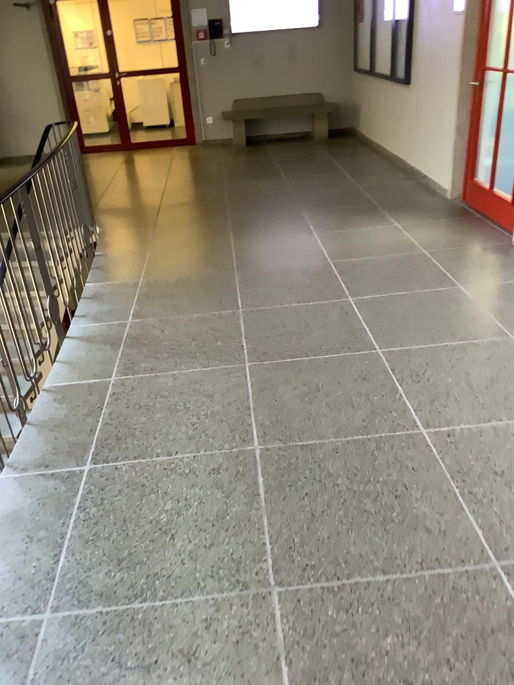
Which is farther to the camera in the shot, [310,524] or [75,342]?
[75,342]

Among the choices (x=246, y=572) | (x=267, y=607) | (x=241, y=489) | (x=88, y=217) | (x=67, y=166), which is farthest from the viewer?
(x=88, y=217)

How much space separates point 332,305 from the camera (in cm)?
348

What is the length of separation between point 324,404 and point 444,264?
6.06ft

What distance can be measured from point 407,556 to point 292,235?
3.28 m

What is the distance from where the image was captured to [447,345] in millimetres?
2943

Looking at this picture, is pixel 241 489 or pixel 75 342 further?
pixel 75 342

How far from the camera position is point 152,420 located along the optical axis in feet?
8.41

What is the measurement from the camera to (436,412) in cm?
244

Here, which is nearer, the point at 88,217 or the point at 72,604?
the point at 72,604

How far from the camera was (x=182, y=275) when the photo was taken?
412 cm

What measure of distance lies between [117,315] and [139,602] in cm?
216

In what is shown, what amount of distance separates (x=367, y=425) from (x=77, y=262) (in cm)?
229

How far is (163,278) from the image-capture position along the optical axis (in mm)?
4105

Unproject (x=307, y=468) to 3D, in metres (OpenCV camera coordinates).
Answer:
(0.20, 0.52, 2.20)

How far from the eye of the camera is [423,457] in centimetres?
220

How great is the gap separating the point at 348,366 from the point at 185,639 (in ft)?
5.13

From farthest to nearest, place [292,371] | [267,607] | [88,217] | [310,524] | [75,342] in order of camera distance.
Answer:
[88,217] → [75,342] → [292,371] → [310,524] → [267,607]

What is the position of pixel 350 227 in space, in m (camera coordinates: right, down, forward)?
(0.79, -0.90, 4.75)

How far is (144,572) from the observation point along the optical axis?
182 centimetres

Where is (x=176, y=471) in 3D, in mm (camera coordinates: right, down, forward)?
(-312, 536, 2242)

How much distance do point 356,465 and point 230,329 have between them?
1.35 meters

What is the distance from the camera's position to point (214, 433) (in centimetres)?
244
